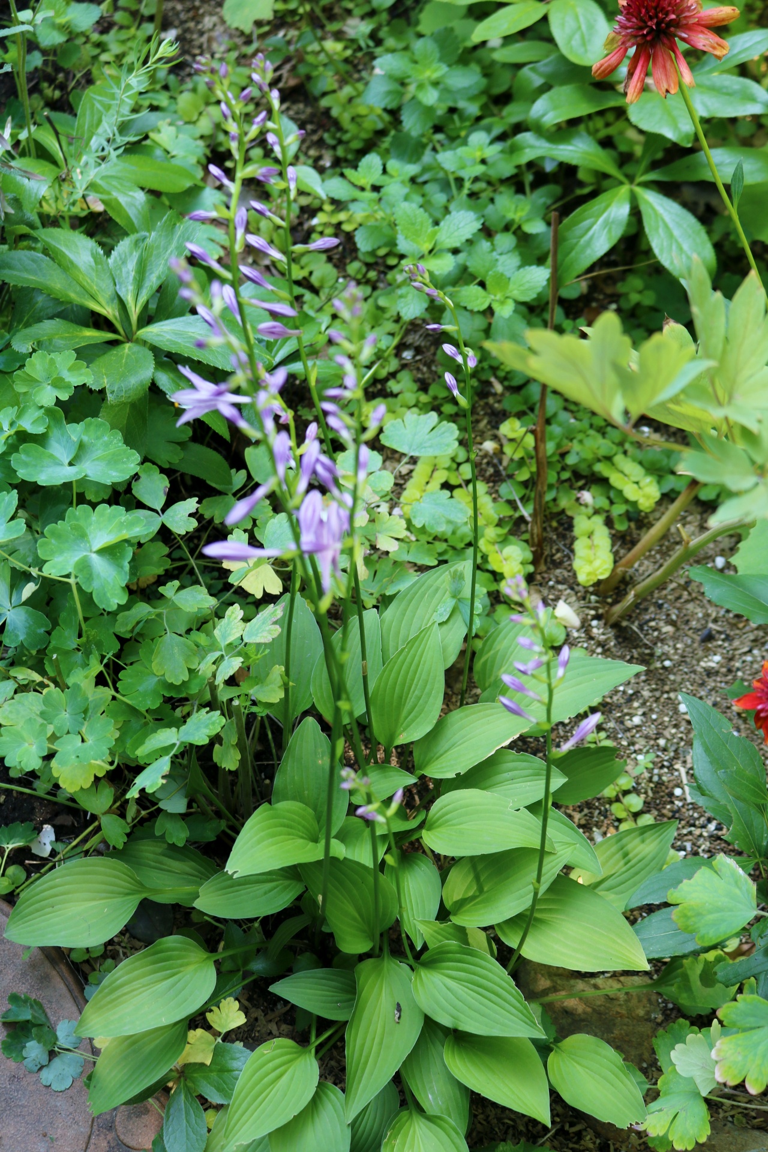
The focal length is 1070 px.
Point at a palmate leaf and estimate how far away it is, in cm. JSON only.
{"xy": [75, 454], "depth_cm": 90.8}
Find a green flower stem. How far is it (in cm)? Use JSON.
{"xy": [473, 504], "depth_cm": 84.7}
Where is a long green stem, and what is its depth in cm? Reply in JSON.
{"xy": [543, 826], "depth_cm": 69.1}
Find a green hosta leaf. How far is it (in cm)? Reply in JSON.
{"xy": [379, 1029], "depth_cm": 79.0}
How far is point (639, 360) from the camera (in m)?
0.562
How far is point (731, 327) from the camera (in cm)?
63.2
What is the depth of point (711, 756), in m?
0.884
